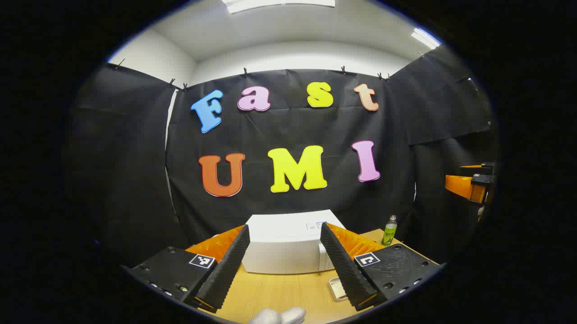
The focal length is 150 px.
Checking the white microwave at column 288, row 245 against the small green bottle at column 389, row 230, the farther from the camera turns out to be the small green bottle.
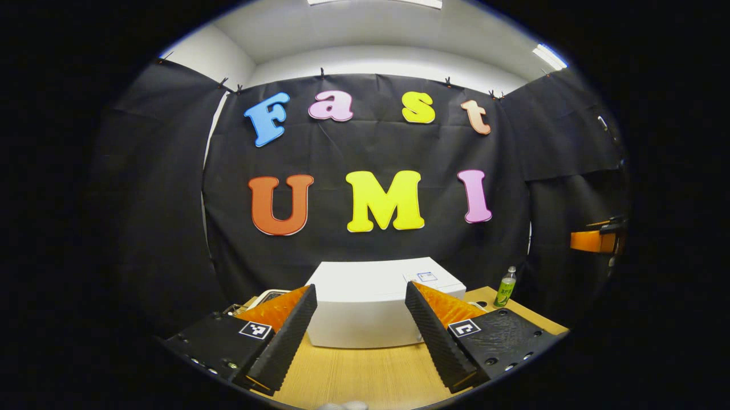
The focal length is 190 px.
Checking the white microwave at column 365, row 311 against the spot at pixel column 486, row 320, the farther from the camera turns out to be the white microwave at column 365, row 311.
